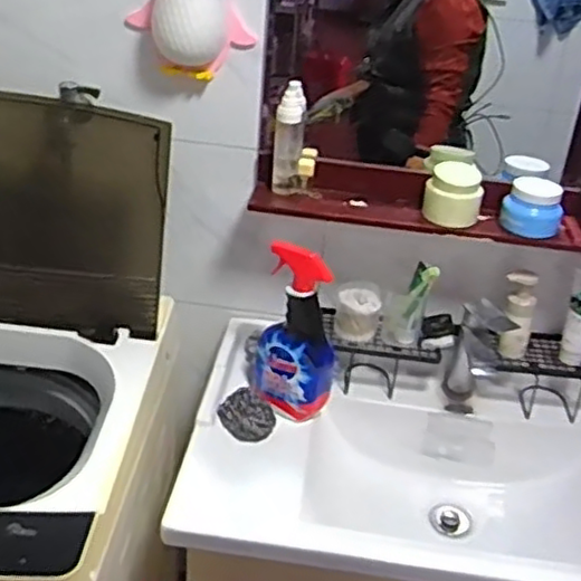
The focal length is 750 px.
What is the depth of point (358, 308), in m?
1.16
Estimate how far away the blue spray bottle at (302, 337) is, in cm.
111.3
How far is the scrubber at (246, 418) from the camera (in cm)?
110.2
